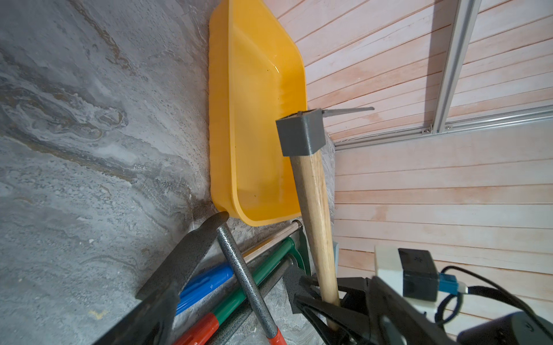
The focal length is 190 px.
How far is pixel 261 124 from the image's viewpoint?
1.344 ft

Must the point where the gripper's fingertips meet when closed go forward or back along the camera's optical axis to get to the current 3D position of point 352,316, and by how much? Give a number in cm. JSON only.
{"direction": "forward", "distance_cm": 10.0}

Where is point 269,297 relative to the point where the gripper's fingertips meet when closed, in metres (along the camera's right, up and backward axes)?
(-0.003, -0.190, -0.314)

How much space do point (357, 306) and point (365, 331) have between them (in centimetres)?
2.6

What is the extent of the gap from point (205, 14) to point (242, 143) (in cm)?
20.6

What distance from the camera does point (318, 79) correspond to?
1.857 feet

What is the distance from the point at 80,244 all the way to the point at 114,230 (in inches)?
1.07

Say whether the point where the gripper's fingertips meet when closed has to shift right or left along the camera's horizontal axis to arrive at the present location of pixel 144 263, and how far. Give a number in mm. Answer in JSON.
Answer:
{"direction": "left", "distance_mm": 145}

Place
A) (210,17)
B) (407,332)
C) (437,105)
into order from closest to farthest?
(407,332)
(210,17)
(437,105)

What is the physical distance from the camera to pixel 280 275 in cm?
39.7

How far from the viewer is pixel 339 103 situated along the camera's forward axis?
26.03 inches

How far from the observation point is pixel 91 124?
0.192 metres

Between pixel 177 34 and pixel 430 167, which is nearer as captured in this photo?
pixel 177 34

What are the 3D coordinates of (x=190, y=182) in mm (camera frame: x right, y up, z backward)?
(-115, -8, -277)

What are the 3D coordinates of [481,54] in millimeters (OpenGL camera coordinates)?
(499, 272, -458)

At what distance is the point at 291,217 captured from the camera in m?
0.358

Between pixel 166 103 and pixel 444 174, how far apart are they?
89.4cm

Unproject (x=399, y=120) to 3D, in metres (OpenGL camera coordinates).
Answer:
(0.483, 0.200, -0.727)

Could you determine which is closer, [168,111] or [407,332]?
[407,332]

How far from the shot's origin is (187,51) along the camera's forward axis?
0.943 feet

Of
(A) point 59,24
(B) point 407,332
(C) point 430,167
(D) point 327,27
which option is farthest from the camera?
(C) point 430,167

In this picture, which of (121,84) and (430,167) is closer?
(121,84)

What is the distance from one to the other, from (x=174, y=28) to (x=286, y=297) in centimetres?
53.2

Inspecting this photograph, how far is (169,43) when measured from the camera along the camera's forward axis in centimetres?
26.5

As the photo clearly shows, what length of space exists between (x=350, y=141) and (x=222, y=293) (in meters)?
0.804

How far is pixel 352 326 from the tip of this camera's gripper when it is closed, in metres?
0.154

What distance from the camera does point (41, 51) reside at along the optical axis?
16.8 cm
